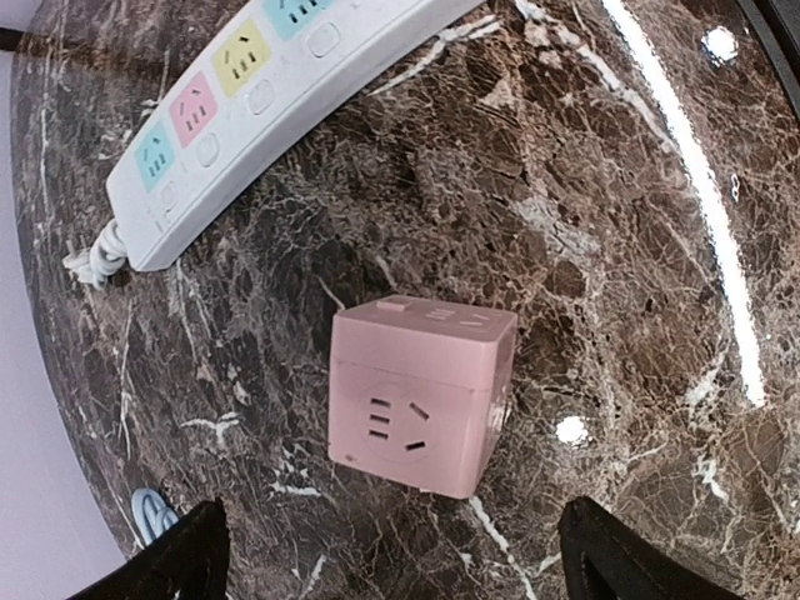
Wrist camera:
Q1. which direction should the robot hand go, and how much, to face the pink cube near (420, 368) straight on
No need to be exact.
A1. 7 mm to the right and 12 mm up

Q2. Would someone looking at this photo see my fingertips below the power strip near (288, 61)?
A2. Yes

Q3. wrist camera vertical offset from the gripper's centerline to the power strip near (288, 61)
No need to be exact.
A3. 118 mm up

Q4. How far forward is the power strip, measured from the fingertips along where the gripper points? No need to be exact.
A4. Around 142 mm

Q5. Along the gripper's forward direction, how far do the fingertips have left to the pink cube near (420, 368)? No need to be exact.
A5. Around 54 mm

